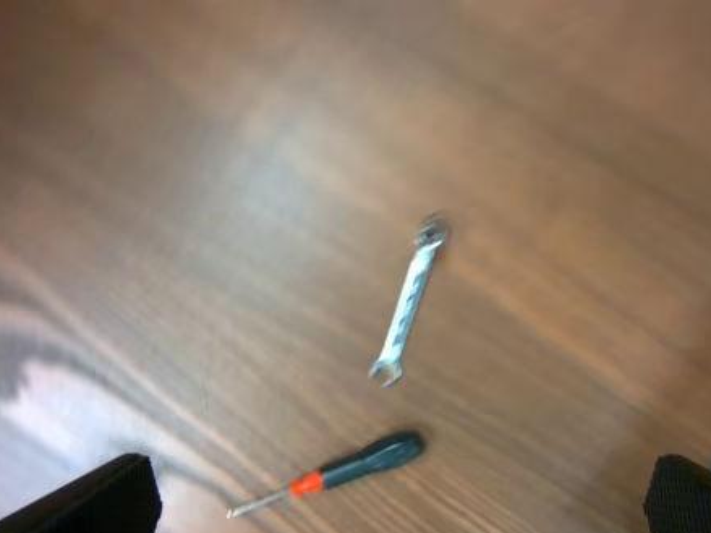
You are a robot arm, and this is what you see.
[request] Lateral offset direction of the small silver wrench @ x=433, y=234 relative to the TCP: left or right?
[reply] Right.
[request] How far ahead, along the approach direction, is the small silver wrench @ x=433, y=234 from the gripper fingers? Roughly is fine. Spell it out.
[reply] Twelve inches.
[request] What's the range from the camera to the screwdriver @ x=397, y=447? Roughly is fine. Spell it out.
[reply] Fourteen inches.
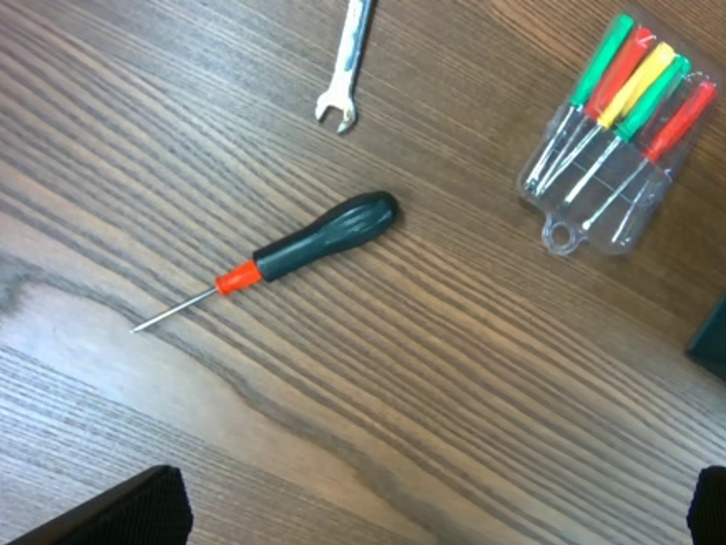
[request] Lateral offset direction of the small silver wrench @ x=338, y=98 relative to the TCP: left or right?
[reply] Left.
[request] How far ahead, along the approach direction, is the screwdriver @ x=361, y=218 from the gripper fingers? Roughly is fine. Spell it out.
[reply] Seven inches.
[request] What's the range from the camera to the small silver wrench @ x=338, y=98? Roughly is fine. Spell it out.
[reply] Eleven inches.
